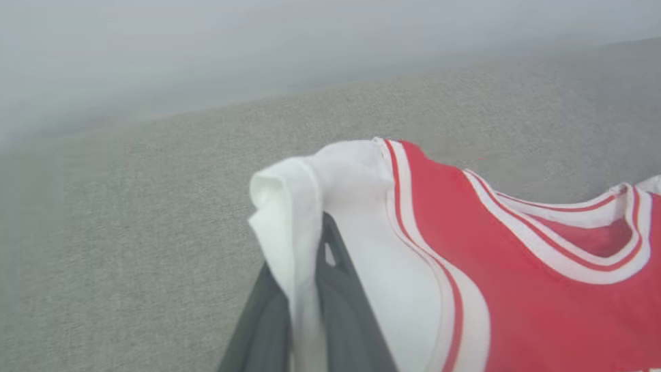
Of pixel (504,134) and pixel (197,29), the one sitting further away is pixel (197,29).
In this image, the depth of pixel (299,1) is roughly 43.4 centimeters.
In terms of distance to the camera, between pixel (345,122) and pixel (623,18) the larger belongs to pixel (623,18).
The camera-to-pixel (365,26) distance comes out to 49.0 centimeters.
